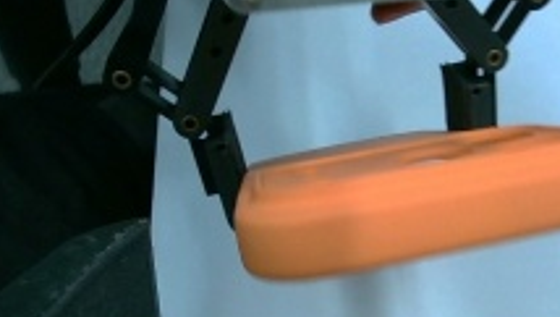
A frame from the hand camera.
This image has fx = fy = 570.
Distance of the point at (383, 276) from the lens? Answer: 251 millimetres
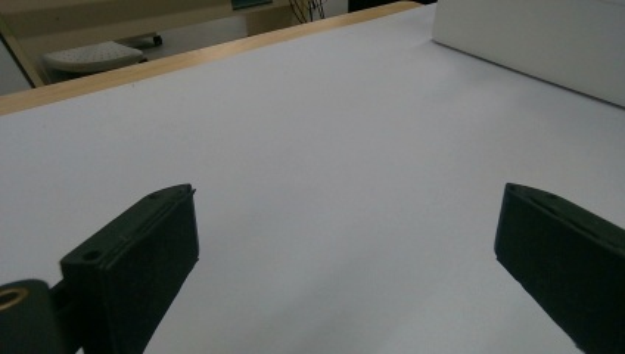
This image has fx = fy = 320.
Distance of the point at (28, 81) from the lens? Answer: 1115 millimetres
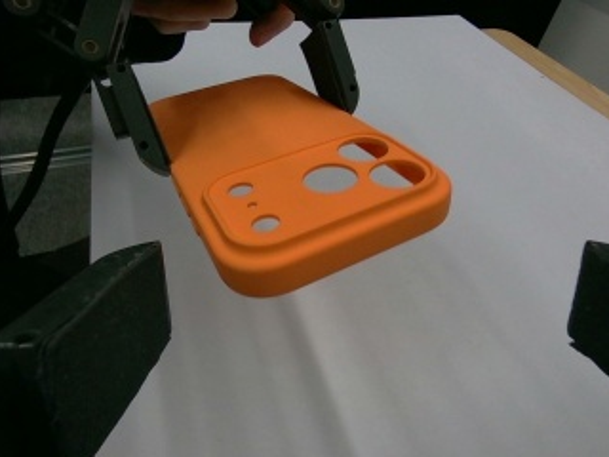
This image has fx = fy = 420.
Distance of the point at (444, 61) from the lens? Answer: 497 millimetres
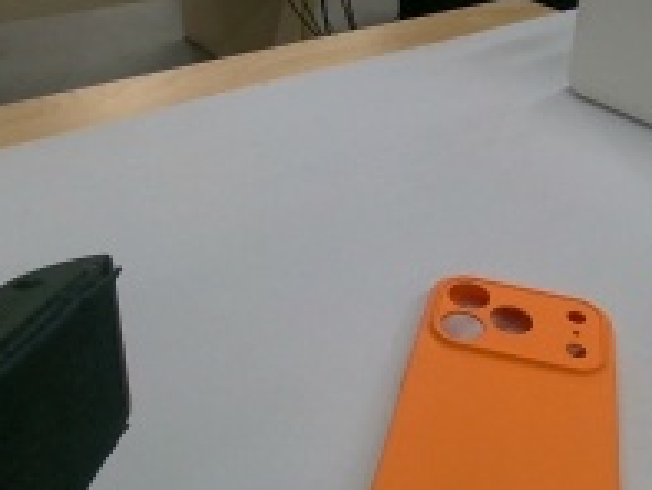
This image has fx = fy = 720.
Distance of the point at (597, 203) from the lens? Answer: 373 millimetres
